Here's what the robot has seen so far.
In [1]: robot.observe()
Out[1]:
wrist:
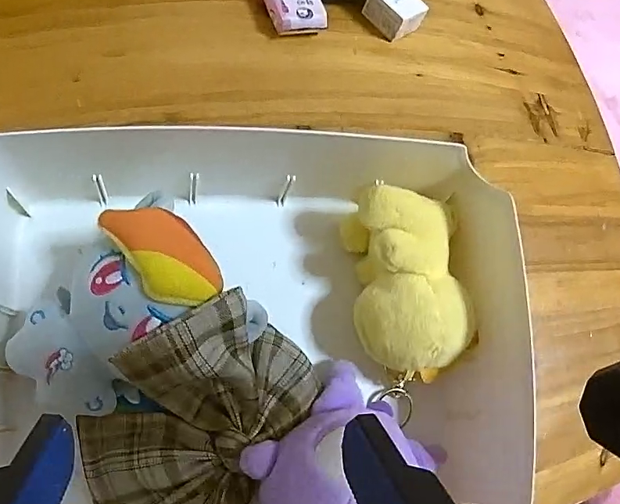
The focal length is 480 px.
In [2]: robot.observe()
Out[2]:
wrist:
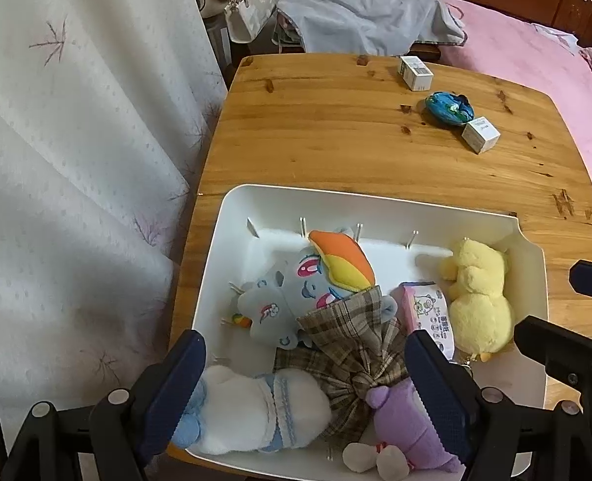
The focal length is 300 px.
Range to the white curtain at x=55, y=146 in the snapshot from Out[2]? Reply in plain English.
Looks like 0.225 m.

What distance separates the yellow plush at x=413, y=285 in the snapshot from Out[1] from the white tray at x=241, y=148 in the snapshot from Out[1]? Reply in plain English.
Estimated: 0.124 m.

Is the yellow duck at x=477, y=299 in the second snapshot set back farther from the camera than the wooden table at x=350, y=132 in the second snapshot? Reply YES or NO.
NO

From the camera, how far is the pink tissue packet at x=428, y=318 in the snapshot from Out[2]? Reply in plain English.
The pink tissue packet at x=428, y=318 in the snapshot from Out[2] sits about 0.254 m away.

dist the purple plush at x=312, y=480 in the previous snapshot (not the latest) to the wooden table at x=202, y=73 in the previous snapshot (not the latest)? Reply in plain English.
0.277 m

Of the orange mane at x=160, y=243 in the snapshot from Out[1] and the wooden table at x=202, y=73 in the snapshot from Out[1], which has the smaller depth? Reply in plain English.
That's the orange mane.

